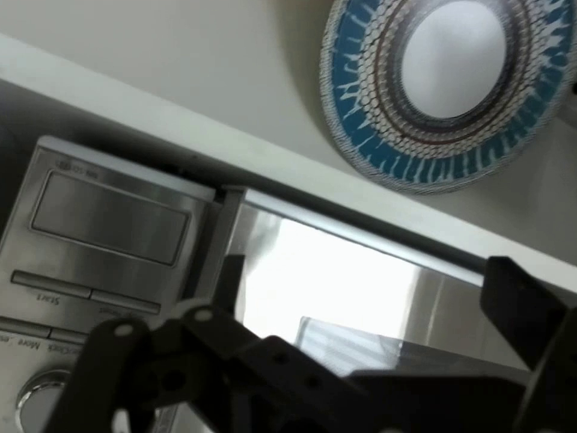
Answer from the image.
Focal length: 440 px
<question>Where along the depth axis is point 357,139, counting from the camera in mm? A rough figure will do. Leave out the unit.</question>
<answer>648</answer>
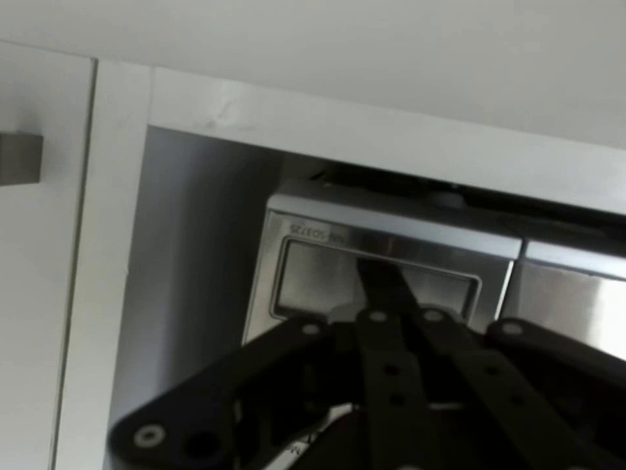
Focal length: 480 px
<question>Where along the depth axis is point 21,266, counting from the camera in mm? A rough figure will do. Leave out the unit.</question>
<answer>164</answer>
